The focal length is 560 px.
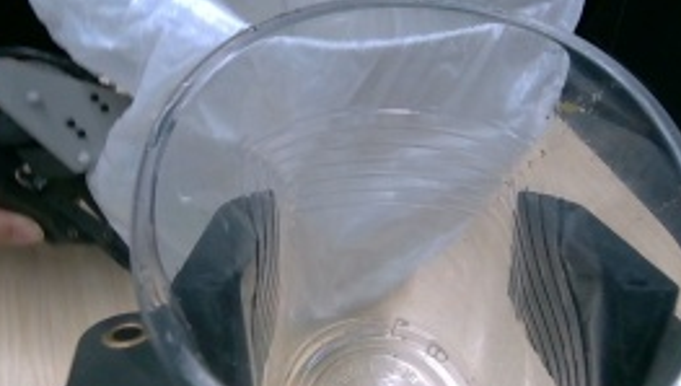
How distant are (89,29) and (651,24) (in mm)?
1788

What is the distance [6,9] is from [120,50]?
46.01 inches

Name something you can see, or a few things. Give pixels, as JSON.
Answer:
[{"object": "clear cup", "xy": [418, 262]}]

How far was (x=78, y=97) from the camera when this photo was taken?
274 millimetres

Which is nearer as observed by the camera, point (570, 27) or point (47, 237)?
point (570, 27)

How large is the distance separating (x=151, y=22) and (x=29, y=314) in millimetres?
255

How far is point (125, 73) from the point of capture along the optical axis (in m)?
0.209

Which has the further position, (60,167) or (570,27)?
(60,167)

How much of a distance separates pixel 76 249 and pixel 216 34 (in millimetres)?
270

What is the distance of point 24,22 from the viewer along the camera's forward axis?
1177mm

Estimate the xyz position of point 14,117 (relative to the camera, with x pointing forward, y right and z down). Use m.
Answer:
(0.256, -0.148, -0.034)

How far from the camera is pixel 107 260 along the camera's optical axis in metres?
0.398

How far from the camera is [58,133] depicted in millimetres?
268

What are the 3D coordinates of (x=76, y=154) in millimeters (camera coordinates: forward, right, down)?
(274, -128, -19)

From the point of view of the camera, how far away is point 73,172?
0.964ft

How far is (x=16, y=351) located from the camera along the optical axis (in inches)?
13.57

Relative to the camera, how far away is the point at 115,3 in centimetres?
20.0

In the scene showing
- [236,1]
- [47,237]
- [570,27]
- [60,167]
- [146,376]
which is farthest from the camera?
[236,1]
